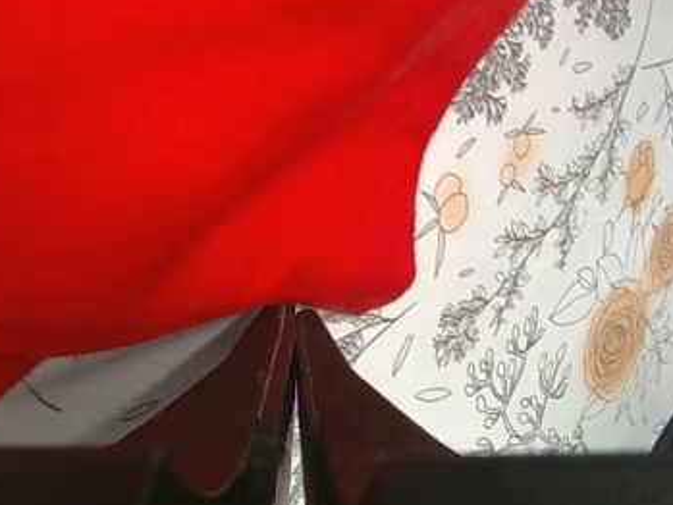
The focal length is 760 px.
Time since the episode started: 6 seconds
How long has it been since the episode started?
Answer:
It has been 6 seconds since the episode started.
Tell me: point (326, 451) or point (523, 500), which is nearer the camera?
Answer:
point (523, 500)
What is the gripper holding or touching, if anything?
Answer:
The edge of a red cloth
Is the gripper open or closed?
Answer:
The gripper looks closed or very nearly closed.
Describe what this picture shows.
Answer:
A dark gripper is at the edge of a bright red cloth, above a white surface printed with grey line-drawn plants and orange flowers.
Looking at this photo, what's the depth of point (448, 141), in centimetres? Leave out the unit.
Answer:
18.2
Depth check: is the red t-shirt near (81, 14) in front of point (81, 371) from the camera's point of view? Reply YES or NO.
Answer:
YES
